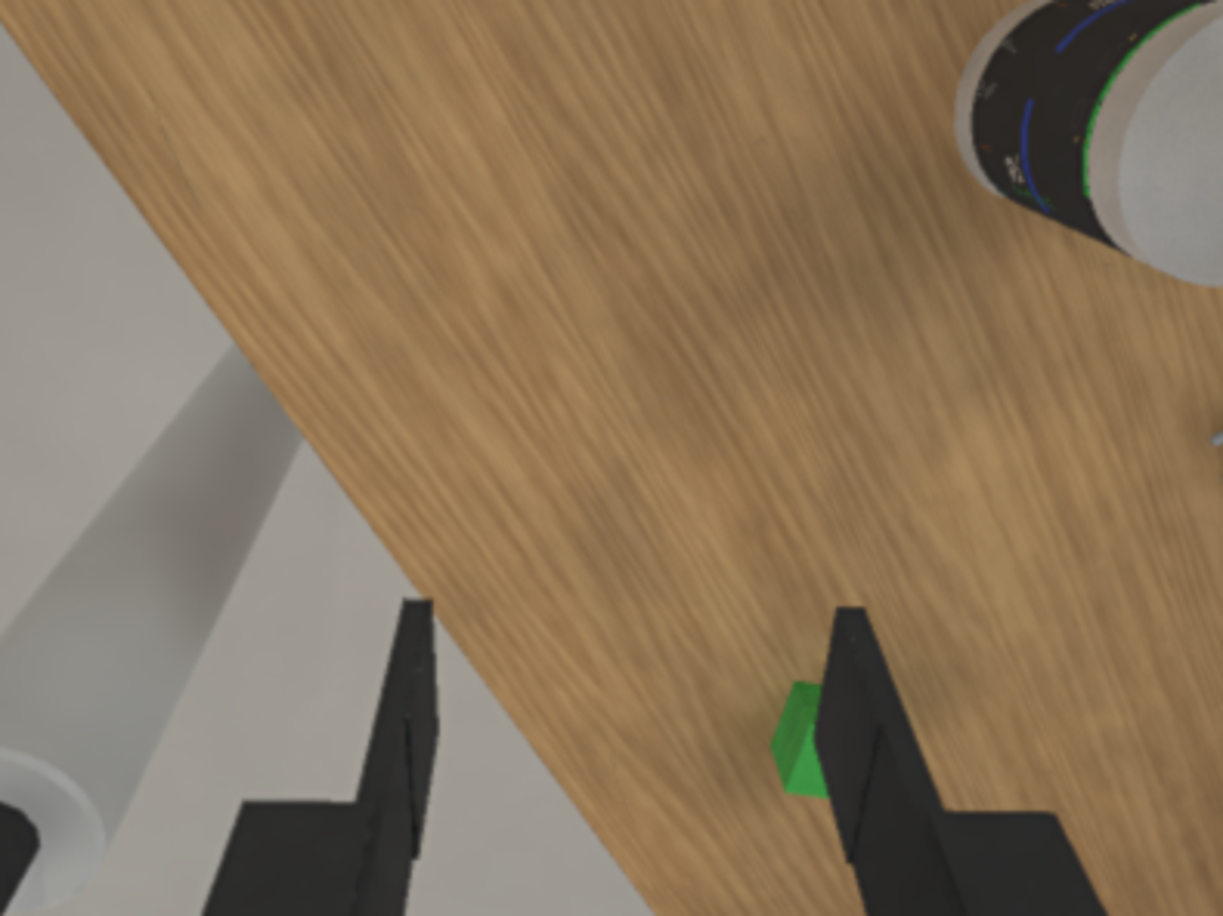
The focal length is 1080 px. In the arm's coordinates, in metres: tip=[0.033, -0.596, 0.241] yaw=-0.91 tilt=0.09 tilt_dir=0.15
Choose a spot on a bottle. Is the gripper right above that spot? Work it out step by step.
Bottle: at (1212, 131)
Spot straight below the gripper: (566, 254)
Error right in the picture: about 0.137 m
Error up in the picture: about 0.059 m
Picture right, in the arm's axes = (cos(yaw), sin(yaw)) = (cos(-0.91), sin(-0.91)) = (0.614, -0.790)
Picture up, in the arm's axes = (-sin(yaw), cos(yaw)) = (0.790, 0.614)
Move = error right * picture right + error up * picture up = 0.137 * (0.614, -0.790) + 0.059 * (0.790, 0.614) = (0.131, -0.072) m
Target = tip + move = (0.033, -0.596) + (0.131, -0.072) = (0.164, -0.668) m
Length of the move = sqrt(0.131^2 + (-0.072)^2) = 0.149 m
Lined up (within 0.02 m)? 0.149 >= 0.02, so no
